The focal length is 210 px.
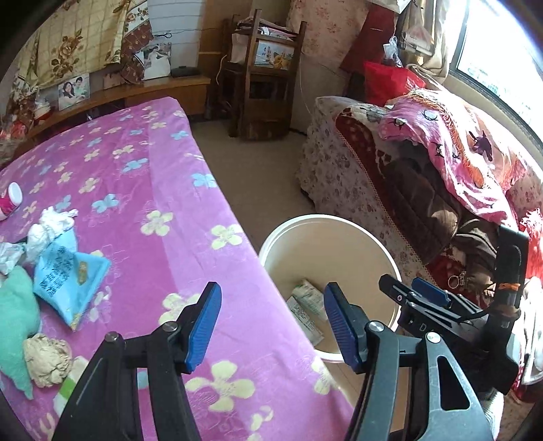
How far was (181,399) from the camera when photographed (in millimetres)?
38

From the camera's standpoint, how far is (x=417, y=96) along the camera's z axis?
412 mm

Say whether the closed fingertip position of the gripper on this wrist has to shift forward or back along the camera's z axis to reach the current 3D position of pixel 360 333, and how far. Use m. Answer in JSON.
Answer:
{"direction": "back", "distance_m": 0.061}

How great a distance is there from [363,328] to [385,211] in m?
0.554

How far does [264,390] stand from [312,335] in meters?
0.372

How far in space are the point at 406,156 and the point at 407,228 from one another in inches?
7.51

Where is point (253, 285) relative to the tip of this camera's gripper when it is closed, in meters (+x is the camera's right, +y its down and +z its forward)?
(-0.016, 0.014, 0.057)

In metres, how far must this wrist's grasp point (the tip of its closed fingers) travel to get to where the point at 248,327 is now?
0.057

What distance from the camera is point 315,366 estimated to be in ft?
0.485

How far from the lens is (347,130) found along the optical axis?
563mm

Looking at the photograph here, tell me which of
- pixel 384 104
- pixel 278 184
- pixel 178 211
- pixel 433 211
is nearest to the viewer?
pixel 178 211

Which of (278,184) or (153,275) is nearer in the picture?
(153,275)

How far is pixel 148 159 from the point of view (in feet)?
0.926

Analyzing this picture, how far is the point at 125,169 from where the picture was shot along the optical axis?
0.259m

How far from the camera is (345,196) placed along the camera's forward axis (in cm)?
70.9

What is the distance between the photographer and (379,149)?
524 millimetres

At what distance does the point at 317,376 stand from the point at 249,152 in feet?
4.022

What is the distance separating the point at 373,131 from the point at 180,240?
23.71 inches

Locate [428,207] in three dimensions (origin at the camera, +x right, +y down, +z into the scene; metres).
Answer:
(0.399, -0.064, 0.414)

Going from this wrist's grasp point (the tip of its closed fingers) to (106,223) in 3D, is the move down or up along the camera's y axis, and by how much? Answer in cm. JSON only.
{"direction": "up", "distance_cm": 4.7}

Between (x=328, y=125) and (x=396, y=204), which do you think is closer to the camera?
(x=396, y=204)

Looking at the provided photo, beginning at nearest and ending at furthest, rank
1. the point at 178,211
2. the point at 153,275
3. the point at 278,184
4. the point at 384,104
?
the point at 153,275
the point at 178,211
the point at 384,104
the point at 278,184

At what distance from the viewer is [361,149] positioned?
0.559 meters

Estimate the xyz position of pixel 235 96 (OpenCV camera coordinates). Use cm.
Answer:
(-22.3, -85.8, 108.9)

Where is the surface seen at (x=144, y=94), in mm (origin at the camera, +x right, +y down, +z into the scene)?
(-756, -827, 864)

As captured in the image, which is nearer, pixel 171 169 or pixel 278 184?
pixel 171 169

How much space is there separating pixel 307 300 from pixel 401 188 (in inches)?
14.83
